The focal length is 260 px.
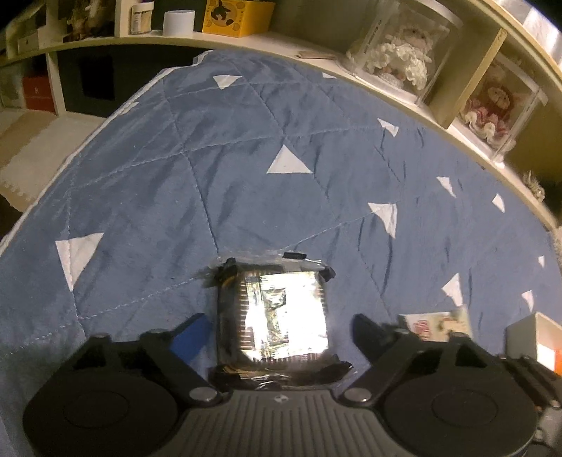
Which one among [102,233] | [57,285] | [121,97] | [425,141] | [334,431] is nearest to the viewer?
[334,431]

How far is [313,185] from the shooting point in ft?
0.721

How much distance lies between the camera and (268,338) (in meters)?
0.131

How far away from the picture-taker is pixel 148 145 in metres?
0.193

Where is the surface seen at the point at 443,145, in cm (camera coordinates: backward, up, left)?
(-34.4, 18.5, -26.9)

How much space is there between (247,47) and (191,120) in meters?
0.278

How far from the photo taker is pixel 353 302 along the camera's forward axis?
7.29 inches

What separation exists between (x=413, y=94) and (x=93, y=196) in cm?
52.0

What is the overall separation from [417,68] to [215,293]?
1.597 ft

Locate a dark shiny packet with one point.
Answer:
[278,313]

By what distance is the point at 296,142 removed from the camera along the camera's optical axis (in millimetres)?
239

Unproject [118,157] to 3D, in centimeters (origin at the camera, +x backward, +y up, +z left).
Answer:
(-18.1, 8.5, 13.8)

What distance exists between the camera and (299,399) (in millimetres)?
61

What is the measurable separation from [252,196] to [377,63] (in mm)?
382

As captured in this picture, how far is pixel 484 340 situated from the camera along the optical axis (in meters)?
0.210

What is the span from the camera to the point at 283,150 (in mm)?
229

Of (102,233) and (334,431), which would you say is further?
(102,233)

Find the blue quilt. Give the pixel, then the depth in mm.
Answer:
[246,169], 207 mm

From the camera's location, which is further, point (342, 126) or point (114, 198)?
point (342, 126)
